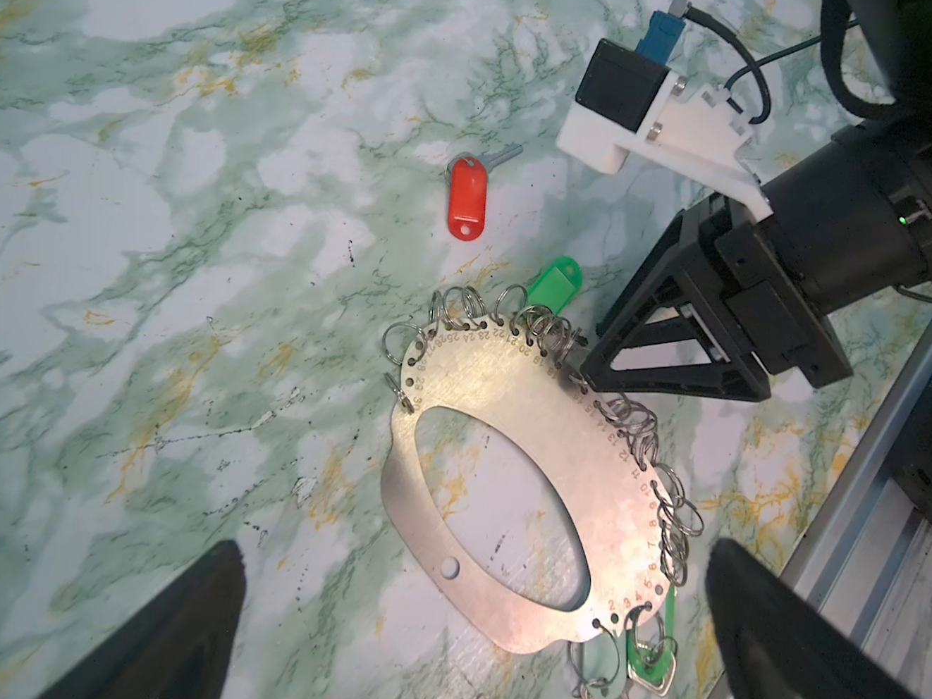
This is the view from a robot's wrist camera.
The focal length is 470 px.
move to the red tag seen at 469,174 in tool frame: Right 0.2 cm / up 2.1 cm / forward 21.6 cm
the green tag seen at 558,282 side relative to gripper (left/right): Right
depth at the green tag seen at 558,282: 27.8 cm
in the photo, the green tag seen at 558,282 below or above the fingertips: Above
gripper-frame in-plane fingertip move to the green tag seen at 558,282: Right 5.4 cm / down 3.2 cm
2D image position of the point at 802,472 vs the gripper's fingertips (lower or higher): Higher
